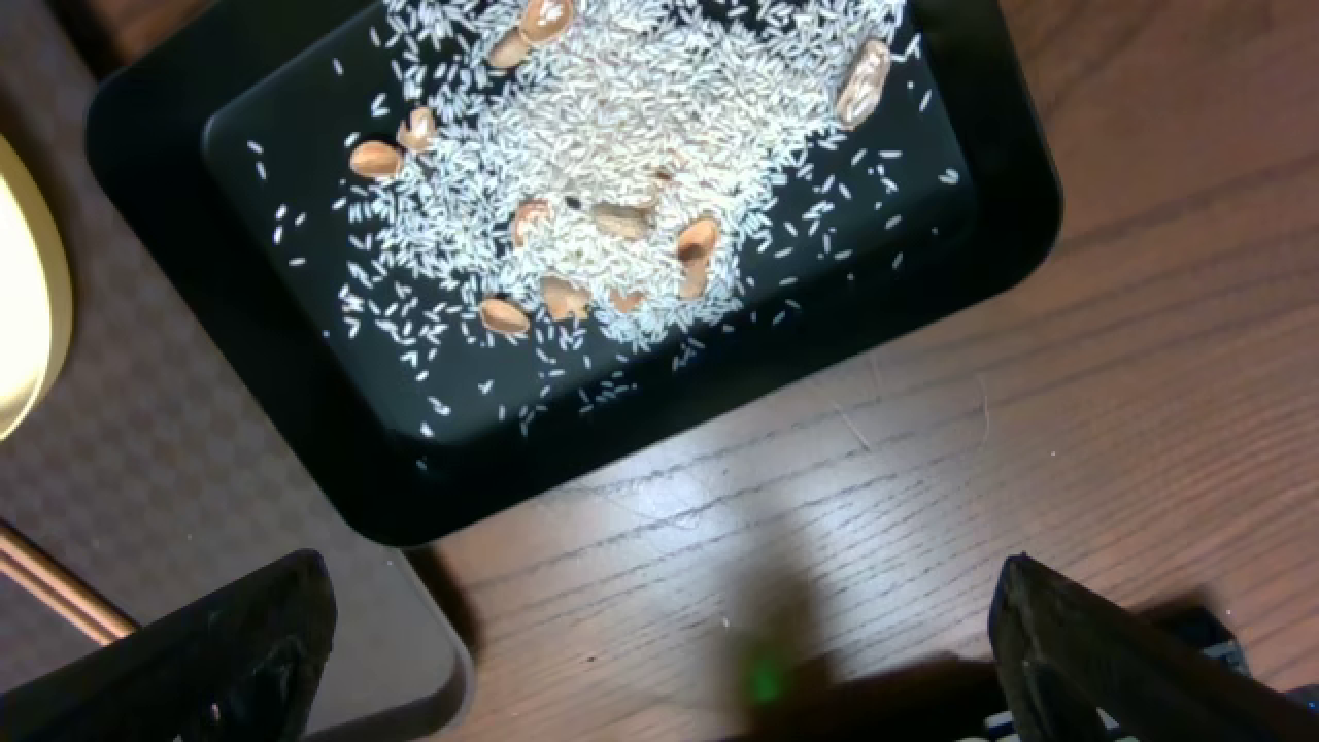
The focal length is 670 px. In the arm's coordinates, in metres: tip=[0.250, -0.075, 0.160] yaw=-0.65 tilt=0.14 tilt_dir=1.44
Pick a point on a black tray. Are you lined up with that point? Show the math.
Black tray: at (180, 110)
Going straight down, the gripper lands at: (687, 327)
Error right in the image ≈ -0.181 m
Error up in the image ≈ 0.077 m
Image right, in the arm's axes = (cos(yaw), sin(yaw)) = (cos(-0.65), sin(-0.65)) = (0.796, -0.605)
Image up, in the arm's axes = (-sin(yaw), cos(yaw)) = (0.605, 0.796)
Move = error right × image right + error up × image up = -0.181 × (0.796, -0.605) + 0.077 × (0.605, 0.796) = (-0.097, 0.171) m
Goal = tip + move = (0.250, -0.075) + (-0.097, 0.171) = (0.153, 0.096) m
Distance to move = √((-0.097)² + 0.171²) = 0.197 m
Lined up (within 0.02 m)? 0.197 ≥ 0.02, so no
